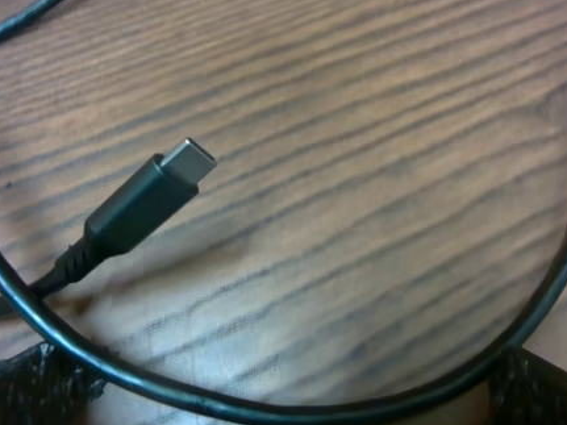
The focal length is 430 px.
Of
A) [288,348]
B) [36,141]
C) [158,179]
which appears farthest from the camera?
[36,141]

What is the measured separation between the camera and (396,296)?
0.107 m

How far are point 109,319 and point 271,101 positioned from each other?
7.7 cm

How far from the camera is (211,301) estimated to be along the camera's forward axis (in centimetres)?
10.7

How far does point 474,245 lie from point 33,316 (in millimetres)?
107

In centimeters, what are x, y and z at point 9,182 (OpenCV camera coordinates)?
(-7.8, -0.9, 12.1)

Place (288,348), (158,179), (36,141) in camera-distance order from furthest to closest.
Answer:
(36,141), (288,348), (158,179)

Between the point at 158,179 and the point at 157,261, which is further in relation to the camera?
the point at 157,261

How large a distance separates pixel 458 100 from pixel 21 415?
0.447ft

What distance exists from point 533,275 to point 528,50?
0.080 metres

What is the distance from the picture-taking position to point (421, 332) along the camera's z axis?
0.103m

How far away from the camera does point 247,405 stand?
9.3 cm

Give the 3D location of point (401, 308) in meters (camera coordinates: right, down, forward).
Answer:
(0.029, 0.024, 0.105)

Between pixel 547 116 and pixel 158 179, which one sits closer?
pixel 158 179

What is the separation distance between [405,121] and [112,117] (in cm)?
9.0

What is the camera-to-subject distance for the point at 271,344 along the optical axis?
0.102 m

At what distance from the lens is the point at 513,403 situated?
87mm

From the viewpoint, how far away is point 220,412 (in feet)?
0.302

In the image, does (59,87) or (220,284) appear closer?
(220,284)

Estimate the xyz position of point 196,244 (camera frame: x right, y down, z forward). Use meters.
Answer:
(-0.023, 0.008, 0.113)

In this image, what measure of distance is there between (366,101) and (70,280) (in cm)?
9.7

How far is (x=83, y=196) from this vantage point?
11.9 centimetres

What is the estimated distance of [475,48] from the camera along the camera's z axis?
14.2 centimetres
